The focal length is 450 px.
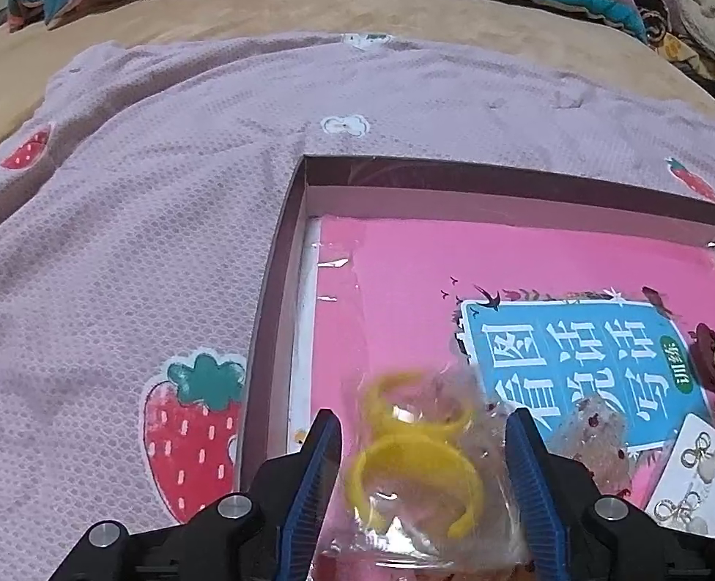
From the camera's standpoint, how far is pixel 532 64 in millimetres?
462

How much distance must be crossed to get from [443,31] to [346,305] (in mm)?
537

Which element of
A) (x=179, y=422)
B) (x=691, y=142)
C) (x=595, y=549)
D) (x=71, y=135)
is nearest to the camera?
(x=595, y=549)

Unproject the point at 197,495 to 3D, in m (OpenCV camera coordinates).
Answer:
(-0.058, 0.070, 0.140)

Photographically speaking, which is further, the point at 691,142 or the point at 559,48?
the point at 559,48

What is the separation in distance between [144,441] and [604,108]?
48.8cm

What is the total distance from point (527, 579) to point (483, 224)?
0.637 ft

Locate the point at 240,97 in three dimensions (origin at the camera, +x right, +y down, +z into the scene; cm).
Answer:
(-9.7, -15.3, 33.1)

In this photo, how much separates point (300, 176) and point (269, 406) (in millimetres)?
122

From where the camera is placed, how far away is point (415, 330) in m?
0.20

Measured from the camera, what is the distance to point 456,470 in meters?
0.11

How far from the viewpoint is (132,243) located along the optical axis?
210 millimetres

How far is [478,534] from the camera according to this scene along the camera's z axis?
0.329ft

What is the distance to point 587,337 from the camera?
19.3 cm

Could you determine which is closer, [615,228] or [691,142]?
[615,228]

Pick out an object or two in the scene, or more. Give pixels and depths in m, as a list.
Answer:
- lilac strawberry blanket [129,287]: 0.194 m
- shallow mauve tray [495,170]: 0.235 m
- pink book [495,265]: 0.228 m

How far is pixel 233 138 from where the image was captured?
0.928ft

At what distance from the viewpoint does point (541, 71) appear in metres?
0.45
